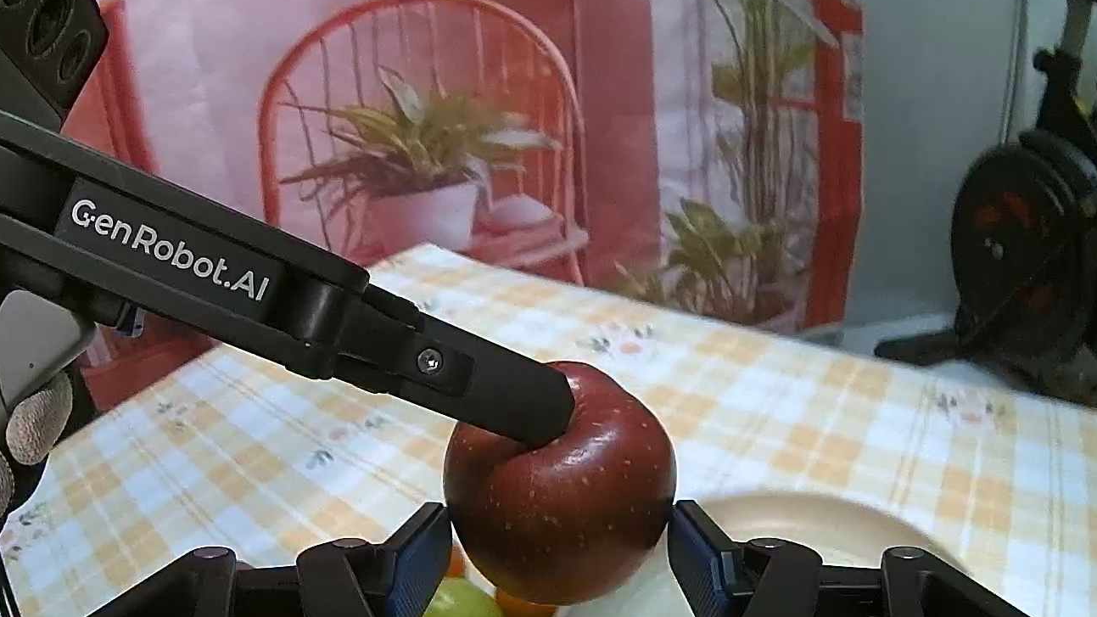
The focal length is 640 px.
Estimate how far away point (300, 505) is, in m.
0.36
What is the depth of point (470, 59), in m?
0.69
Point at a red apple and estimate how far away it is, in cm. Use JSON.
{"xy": [562, 519], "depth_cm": 12.6}
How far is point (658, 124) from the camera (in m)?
0.81
